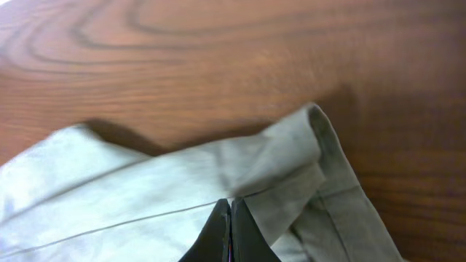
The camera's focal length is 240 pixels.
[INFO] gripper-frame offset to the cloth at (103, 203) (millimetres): 89 left, 44 down and 55 forward
